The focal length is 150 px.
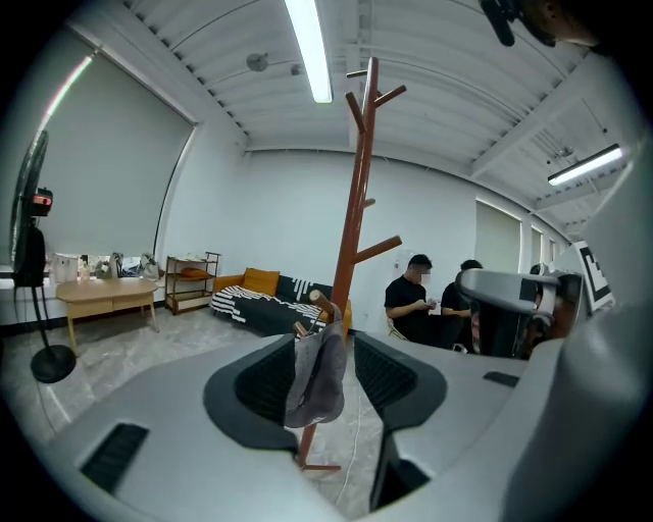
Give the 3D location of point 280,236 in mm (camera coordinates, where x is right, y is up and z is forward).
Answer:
(-681, 363, 2186)

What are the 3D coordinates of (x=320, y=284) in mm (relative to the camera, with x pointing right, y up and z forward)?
(-78, -332, 2082)

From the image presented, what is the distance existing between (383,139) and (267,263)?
2485 millimetres

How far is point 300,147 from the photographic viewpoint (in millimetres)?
2032

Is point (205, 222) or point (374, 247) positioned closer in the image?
point (374, 247)

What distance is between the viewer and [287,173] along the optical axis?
2.207 metres

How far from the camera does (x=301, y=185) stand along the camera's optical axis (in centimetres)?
217.5

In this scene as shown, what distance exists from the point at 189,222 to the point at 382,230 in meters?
2.619

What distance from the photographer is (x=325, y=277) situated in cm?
210.2

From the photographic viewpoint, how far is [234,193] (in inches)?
90.30

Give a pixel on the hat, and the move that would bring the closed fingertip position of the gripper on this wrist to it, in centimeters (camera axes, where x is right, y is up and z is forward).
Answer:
[317, 382], offset (-2.2, -14.6, 10.3)

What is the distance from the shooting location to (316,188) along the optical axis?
7.046 feet

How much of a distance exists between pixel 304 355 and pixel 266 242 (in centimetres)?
221.6

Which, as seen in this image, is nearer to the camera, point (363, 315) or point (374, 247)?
point (374, 247)

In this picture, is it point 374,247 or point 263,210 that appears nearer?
point 374,247

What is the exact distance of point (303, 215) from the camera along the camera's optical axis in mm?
2158

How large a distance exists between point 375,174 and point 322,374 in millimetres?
2445

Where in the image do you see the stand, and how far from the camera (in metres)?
(352, 215), 0.285 metres

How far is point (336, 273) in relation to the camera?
29.3 centimetres
